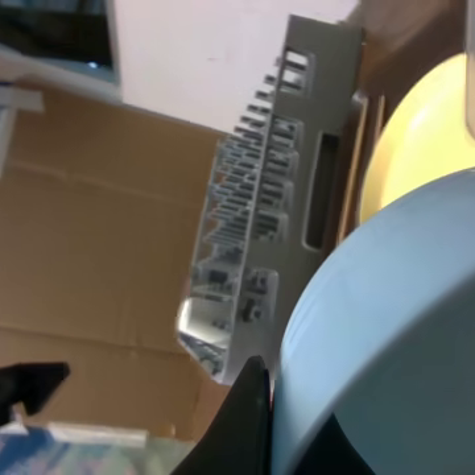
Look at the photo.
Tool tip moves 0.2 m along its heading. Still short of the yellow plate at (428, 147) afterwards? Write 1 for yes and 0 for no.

1

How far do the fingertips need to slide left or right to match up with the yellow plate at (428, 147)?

Right by 12.7 cm.

